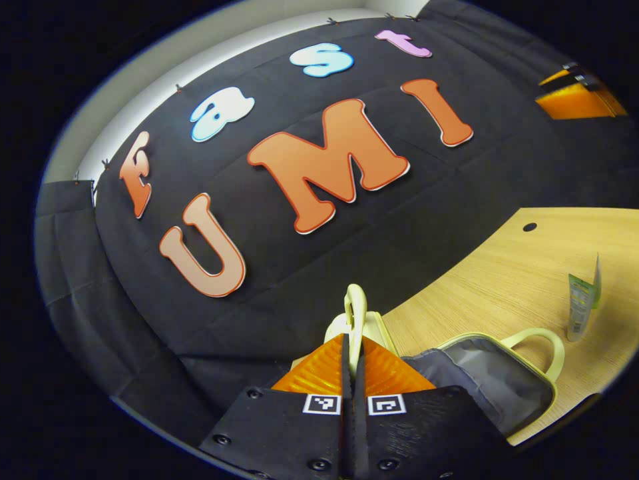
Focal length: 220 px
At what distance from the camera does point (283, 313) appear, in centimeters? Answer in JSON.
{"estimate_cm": 69.0}

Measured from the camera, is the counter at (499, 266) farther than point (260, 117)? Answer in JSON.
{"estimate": false}

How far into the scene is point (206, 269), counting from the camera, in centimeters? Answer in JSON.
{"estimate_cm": 64.6}

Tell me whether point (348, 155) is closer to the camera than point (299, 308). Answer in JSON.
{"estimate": true}

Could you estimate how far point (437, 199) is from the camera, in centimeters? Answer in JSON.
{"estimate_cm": 57.3}

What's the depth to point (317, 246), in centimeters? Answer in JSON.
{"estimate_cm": 63.2}

